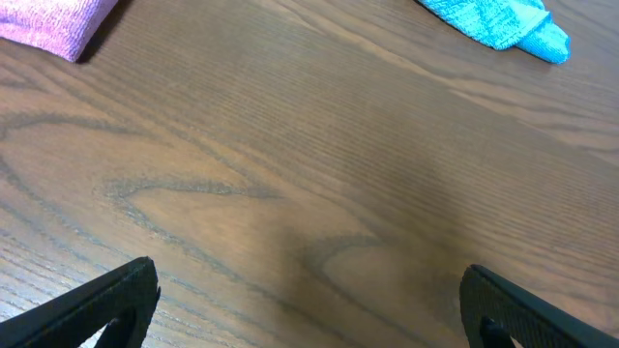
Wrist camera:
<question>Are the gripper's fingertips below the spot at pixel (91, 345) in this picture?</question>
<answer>No.</answer>
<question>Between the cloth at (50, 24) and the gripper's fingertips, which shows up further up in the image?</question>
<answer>In the image, the cloth at (50, 24) appears further up.</answer>
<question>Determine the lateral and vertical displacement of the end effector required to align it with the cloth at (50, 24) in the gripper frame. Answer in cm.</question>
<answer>It's 19.2 cm to the left and 7.5 cm up.</answer>
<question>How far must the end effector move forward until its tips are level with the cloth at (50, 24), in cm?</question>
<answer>Still 18.4 cm.</answer>
